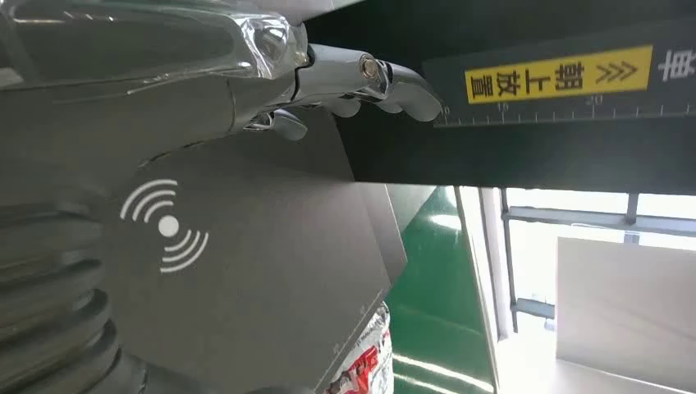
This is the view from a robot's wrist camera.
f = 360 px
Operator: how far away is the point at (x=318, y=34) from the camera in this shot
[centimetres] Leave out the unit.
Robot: 24.1
